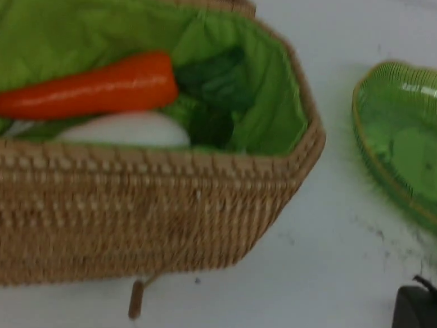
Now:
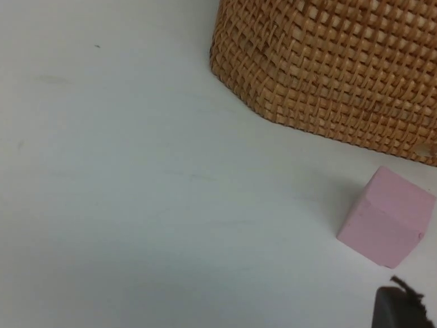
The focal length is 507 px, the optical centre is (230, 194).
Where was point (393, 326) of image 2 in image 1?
on the gripper
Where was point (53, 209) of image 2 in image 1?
out of view
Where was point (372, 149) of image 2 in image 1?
[103, 279]
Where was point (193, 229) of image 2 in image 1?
out of view
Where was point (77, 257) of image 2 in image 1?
out of view
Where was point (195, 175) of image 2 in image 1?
out of view
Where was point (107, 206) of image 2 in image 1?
out of view
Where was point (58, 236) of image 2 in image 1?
out of view
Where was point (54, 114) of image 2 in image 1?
out of view
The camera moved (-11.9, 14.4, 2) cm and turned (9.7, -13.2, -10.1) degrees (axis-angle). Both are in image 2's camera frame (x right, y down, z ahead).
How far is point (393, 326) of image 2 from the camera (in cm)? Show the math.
In image 1: it moves with the camera, so can't triangulate
Depth by eye ≈ 9.6 cm
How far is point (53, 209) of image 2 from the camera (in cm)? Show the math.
In image 1: out of view, so can't triangulate
Depth by eye ≈ 23.3 cm
